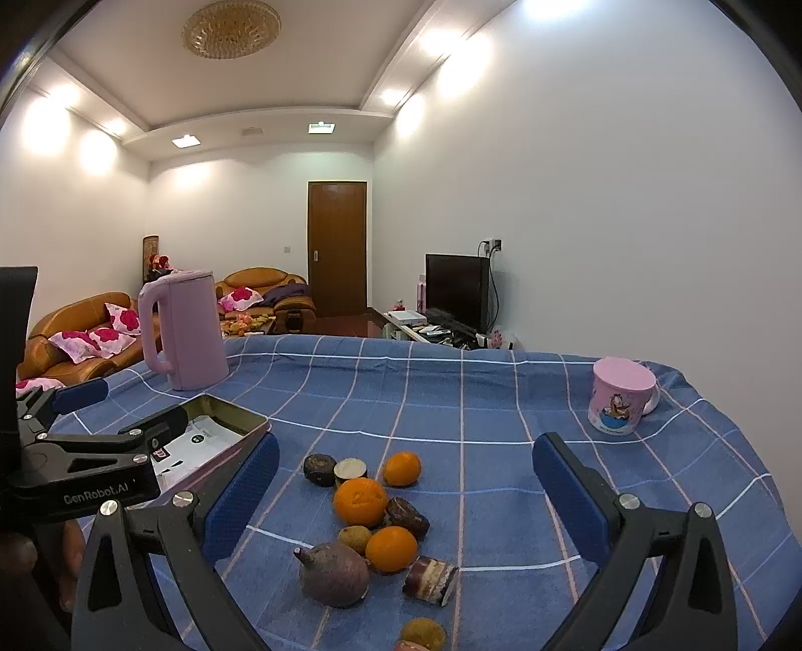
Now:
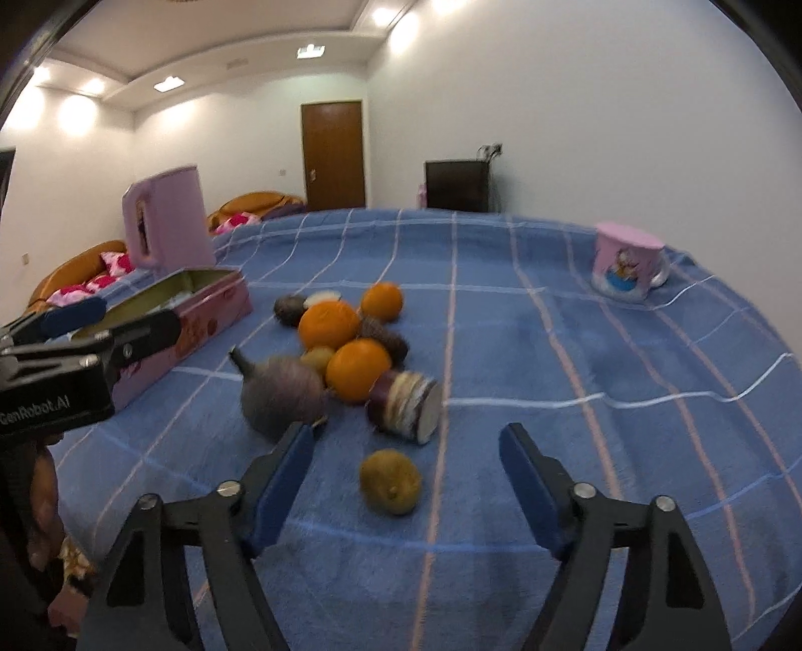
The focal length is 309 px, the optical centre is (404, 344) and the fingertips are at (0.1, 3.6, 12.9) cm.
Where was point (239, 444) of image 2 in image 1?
[298, 602]
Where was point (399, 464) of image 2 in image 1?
[431, 631]
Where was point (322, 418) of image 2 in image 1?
[366, 589]
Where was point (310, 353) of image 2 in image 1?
[349, 531]
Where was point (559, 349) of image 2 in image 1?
[551, 512]
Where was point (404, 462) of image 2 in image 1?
[435, 629]
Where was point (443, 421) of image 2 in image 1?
[458, 586]
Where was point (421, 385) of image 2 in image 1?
[446, 573]
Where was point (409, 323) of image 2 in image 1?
[426, 488]
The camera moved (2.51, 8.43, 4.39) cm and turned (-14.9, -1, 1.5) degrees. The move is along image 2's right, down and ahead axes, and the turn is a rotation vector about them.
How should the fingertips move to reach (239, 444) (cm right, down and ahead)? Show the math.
Match in image 1: (298, 602)
Lens distortion: too large to triangulate
Depth by eye ≈ 15.1 cm
Right of the camera ≈ -9.4 cm
Down from the camera ≈ 5.7 cm
Offset = (right, down, depth) - fingertips = (-9.4, 5.7, 15.1) - (0.1, 3.6, 12.9) = (-9.5, 2.1, 2.2) cm
Would closing now pinch that exact spot? no
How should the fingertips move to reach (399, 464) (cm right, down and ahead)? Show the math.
Match in image 1: (431, 631)
Lens distortion: too large to triangulate
Depth by eye ≈ 12.0 cm
Right of the camera ≈ -0.2 cm
Down from the camera ≈ 4.9 cm
Offset = (right, down, depth) - fingertips = (-0.2, 4.9, 12.0) - (0.1, 3.6, 12.9) = (-0.3, 1.3, -0.9) cm
Would closing now pinch that exact spot? yes
